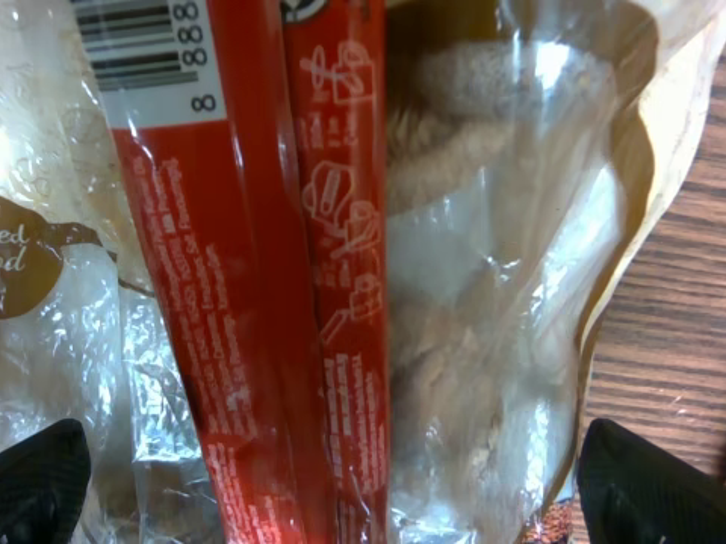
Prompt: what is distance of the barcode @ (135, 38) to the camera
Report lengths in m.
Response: 0.043 m

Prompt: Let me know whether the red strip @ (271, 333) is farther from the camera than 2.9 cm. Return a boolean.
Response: True

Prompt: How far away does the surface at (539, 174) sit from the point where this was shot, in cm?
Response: 6.6 cm

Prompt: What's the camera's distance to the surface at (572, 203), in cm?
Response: 7.2 cm

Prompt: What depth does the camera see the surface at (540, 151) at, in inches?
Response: 2.5 in

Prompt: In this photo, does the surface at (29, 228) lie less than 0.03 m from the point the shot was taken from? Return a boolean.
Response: False

